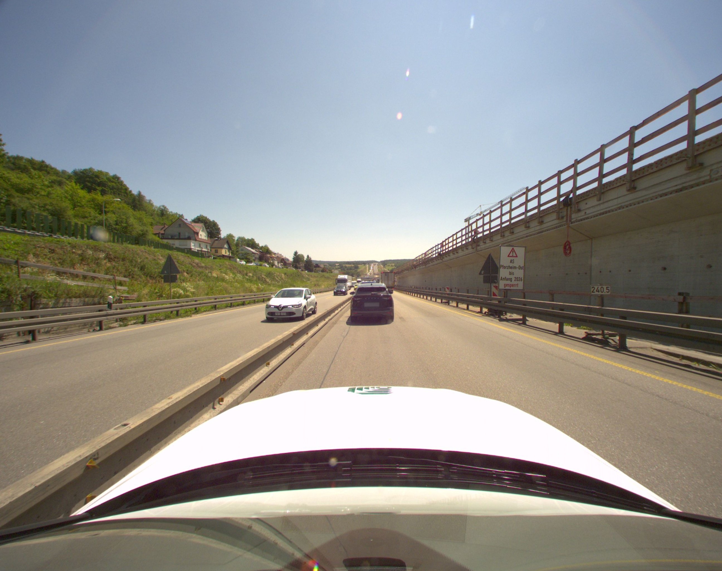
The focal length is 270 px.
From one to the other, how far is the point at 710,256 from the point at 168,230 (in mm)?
99532

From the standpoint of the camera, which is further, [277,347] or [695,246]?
[695,246]

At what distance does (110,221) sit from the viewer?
39.5 m

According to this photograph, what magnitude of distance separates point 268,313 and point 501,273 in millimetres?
12028

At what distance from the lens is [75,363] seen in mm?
5631

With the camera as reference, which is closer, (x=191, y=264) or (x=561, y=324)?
(x=561, y=324)

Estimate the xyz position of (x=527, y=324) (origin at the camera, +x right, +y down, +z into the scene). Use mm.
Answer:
(5933, 1470, 9953)

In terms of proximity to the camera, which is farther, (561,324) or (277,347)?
(561,324)

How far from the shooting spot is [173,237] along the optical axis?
79458 millimetres

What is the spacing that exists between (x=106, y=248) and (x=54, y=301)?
1228 cm

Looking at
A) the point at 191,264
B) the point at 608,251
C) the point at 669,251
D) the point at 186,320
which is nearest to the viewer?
the point at 669,251

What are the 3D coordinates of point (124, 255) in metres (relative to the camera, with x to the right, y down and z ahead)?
(-17.92, -2.09, 20.05)

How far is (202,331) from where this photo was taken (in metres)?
9.34

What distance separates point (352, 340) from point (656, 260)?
10263 mm

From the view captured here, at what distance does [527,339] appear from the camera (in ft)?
23.9

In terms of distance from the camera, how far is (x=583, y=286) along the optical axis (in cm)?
1179

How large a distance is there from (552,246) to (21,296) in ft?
71.8

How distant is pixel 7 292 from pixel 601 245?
21354 millimetres

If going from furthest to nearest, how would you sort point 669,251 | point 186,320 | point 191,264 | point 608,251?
point 191,264, point 186,320, point 608,251, point 669,251

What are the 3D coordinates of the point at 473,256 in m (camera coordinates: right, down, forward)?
(9.03, -2.28, 22.71)

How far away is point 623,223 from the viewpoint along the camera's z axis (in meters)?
9.57

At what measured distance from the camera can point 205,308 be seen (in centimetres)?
1763

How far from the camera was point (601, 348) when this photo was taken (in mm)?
6276
